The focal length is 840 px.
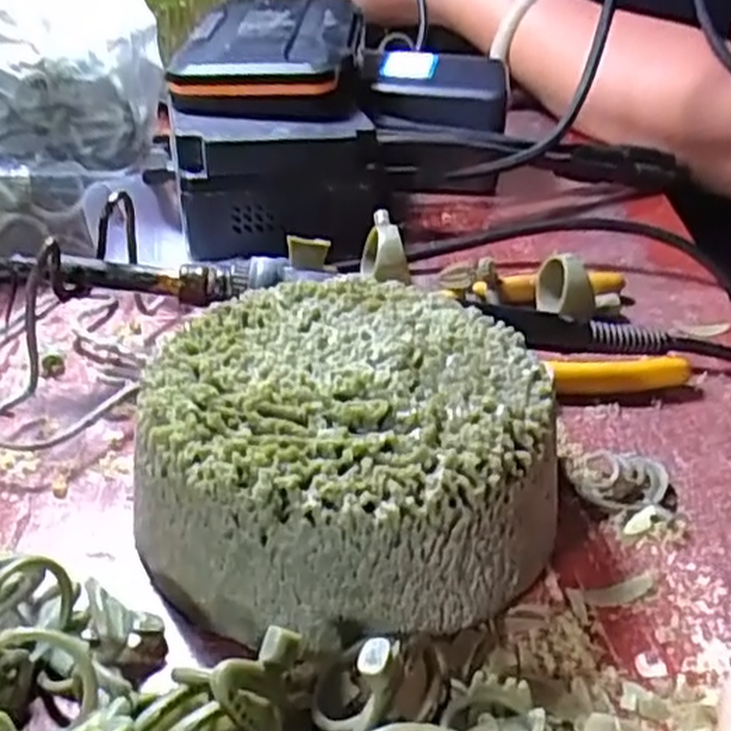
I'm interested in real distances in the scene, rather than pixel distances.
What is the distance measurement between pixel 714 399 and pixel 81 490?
7.86 inches

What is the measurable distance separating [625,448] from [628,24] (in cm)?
28.7

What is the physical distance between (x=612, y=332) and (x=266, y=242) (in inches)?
5.53

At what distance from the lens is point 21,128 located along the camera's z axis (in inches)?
12.50

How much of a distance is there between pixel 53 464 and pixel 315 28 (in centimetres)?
22.9

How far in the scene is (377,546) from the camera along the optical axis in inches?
6.77

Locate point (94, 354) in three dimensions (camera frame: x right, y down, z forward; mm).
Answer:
(-94, -4, 288)

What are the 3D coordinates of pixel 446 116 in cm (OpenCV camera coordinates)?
(3.6, -11.1, 38.5)

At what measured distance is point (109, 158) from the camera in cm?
35.2

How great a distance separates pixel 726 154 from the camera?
1.415ft

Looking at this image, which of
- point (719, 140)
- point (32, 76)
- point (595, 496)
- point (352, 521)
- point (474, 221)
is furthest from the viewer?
point (719, 140)

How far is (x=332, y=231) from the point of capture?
0.346m

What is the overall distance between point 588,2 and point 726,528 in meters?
0.367

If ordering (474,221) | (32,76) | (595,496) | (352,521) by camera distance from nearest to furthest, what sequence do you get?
(352,521)
(595,496)
(32,76)
(474,221)

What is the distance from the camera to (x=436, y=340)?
219 millimetres

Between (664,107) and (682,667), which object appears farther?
(664,107)

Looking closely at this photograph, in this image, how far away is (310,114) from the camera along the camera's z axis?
0.335 meters

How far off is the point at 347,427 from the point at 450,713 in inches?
2.53

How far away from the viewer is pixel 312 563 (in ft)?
0.569

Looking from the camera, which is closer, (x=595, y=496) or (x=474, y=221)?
(x=595, y=496)

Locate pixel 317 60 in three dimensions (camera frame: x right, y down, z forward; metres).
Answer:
(-0.019, -0.120, 0.340)

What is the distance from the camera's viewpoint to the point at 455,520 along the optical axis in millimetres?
177

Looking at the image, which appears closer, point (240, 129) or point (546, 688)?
point (546, 688)
